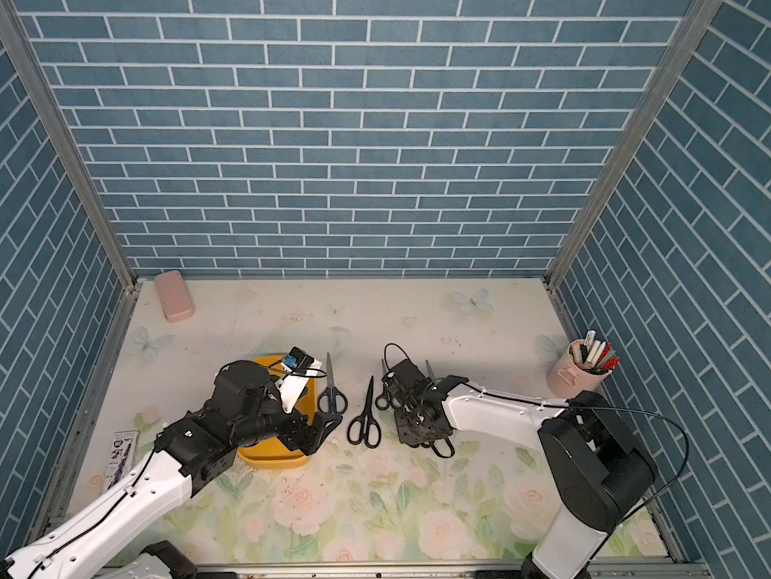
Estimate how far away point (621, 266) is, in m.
0.993
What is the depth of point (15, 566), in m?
0.414
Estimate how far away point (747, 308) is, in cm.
70.0
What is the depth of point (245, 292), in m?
1.213
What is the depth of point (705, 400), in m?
0.777
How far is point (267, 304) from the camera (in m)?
1.179
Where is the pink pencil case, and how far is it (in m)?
(176, 303), 1.165 m
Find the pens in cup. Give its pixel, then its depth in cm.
(593, 354), 95.7 cm
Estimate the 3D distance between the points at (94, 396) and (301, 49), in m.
0.860
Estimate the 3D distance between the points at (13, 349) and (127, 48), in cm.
58.7
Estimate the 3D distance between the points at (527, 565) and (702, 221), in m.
0.658
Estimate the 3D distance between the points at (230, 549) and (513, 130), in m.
1.007
